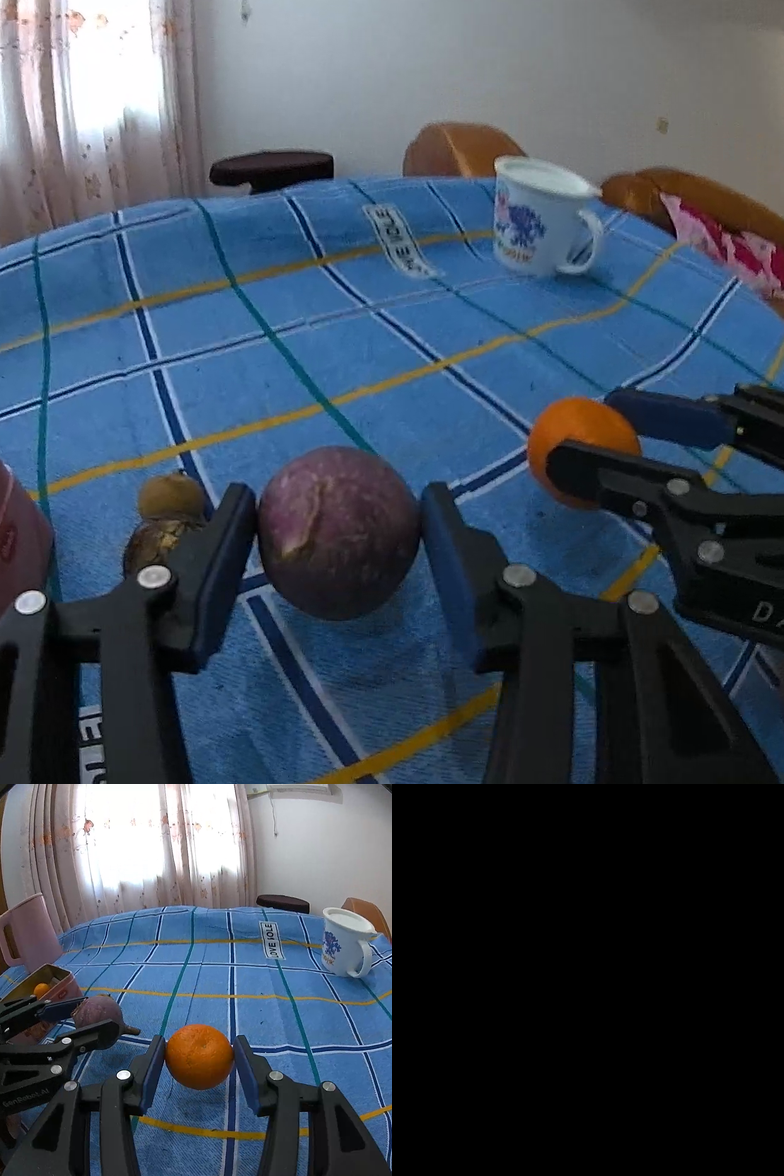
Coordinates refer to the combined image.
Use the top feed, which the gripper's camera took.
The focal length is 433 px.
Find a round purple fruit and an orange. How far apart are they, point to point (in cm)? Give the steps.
Round purple fruit: pixel (339, 530), depth ≈ 9.8 cm
Orange: pixel (576, 424), depth ≈ 13.4 cm
Offset in the image plane ≈ 8.6 cm
Depth offset = 13.4 − 9.8 = 3.6 cm
Distance = √(offset in the image plane² + depth offset²) = √(8.6² + 3.6²) = 9.3 cm
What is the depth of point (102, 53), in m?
1.142
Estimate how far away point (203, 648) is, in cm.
6.5
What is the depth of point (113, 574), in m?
0.144
